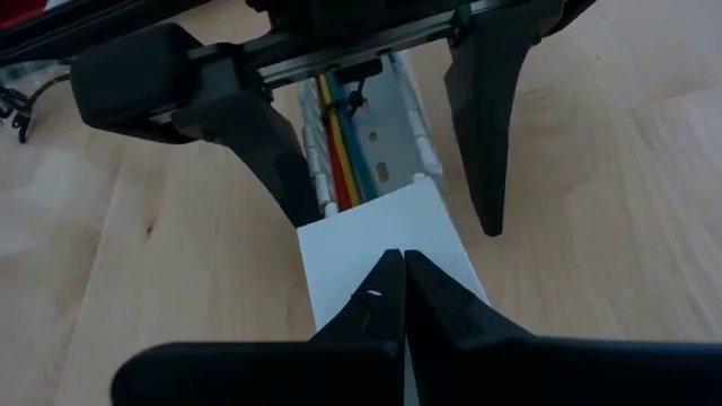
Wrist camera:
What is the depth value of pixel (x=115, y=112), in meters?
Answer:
0.118 m
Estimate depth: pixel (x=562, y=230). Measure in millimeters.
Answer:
129 mm
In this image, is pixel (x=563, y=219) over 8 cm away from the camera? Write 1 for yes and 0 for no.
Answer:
1
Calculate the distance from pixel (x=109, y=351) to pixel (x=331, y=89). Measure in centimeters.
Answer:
14.7 cm
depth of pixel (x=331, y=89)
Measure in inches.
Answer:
5.3 in
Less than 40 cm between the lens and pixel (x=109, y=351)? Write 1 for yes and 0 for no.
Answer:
1
